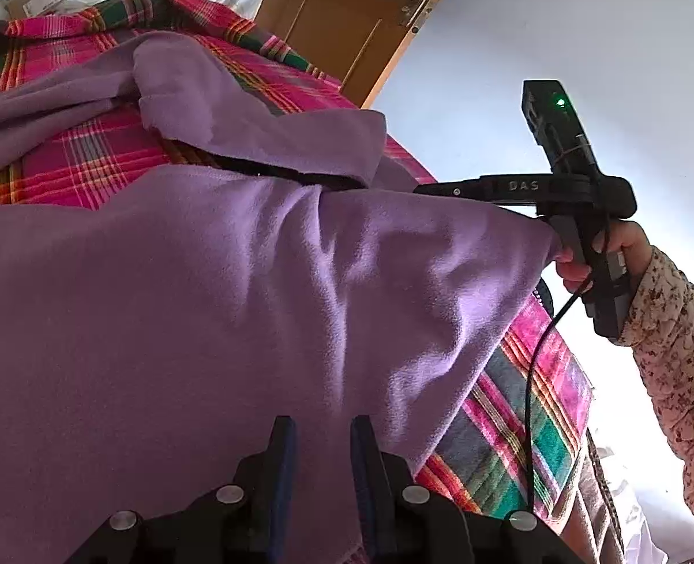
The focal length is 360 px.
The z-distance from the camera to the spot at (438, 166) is 137.5 centimeters.
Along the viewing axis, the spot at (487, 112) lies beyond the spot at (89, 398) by 106.6 centimeters.
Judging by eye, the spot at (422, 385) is 16.7 centimeters from the camera.
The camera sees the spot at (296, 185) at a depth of 21.5 centimeters.
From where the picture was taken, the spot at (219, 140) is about 20.7 centimeters away.
